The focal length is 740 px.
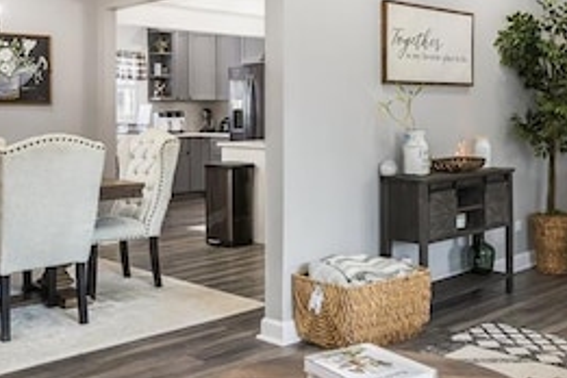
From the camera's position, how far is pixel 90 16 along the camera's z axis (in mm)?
7212

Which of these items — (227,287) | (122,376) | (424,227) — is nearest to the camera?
(122,376)

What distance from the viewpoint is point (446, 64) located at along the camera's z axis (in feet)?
15.8

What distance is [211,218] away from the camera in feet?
22.1

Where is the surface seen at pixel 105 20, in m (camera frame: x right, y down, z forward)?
(-1.74, -1.66, 7.20)

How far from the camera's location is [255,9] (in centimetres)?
946

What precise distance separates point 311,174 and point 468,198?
48.0 inches

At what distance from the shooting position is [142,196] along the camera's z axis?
5.16 metres

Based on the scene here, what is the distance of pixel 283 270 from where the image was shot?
3947 mm

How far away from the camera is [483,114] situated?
5.22m

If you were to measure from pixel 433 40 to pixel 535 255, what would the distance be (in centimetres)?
192

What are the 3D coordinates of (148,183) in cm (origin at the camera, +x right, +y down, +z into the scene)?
(-92, -5, 515)

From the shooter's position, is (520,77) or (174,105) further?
(174,105)

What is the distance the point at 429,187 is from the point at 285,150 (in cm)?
96

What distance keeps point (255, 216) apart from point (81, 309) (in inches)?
99.3

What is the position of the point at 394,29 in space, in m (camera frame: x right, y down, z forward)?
(0.69, -0.99, 4.43)

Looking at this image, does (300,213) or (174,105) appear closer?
(300,213)

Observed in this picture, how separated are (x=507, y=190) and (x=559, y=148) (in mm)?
832

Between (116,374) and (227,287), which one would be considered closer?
(116,374)

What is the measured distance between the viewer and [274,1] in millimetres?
3830

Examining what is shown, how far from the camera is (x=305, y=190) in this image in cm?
403

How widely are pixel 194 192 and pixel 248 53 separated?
2.12 metres

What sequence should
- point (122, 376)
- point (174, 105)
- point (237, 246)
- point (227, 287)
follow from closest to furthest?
point (122, 376), point (227, 287), point (237, 246), point (174, 105)
